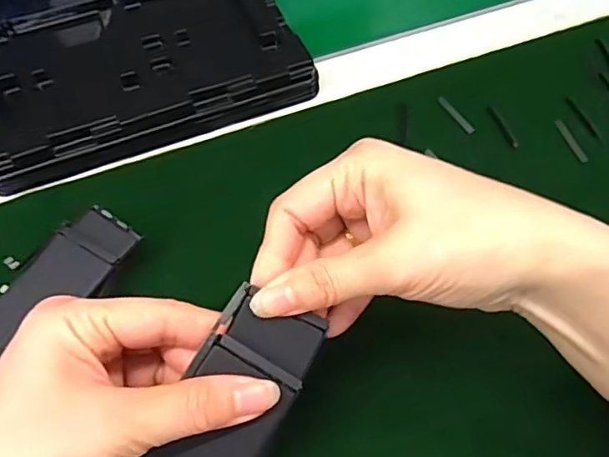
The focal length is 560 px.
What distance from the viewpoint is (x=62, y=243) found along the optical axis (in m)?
0.302

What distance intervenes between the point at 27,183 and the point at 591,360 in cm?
31.4

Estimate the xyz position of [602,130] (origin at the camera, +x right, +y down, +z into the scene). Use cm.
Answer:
(19.5, -6.4, 36.6)

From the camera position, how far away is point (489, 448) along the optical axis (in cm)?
25.8

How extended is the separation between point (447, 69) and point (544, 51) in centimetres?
7.7

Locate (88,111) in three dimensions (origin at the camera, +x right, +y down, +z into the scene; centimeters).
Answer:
(-13.7, -7.4, 35.3)

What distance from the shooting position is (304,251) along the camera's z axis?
0.773ft

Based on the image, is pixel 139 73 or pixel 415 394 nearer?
pixel 415 394

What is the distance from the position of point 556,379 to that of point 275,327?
13.4 cm

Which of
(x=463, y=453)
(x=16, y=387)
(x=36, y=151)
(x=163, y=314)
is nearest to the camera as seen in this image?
(x=16, y=387)

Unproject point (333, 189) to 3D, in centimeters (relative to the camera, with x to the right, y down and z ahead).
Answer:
(1.1, -1.5, 21.9)

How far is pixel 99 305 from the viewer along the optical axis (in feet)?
0.675

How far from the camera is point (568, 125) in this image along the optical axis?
0.369 metres

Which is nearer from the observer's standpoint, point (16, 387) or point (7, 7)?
point (16, 387)

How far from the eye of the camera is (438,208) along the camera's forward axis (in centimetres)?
19.5

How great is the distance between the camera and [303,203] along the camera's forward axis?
22.2 centimetres

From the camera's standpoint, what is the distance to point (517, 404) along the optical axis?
260 mm

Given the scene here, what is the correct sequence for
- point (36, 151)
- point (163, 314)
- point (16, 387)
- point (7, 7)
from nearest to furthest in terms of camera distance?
point (16, 387)
point (163, 314)
point (36, 151)
point (7, 7)

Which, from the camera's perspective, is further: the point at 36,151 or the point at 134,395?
the point at 36,151

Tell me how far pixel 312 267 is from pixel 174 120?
0.185m

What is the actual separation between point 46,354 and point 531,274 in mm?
168

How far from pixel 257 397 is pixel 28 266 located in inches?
6.36

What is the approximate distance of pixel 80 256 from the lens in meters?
0.296
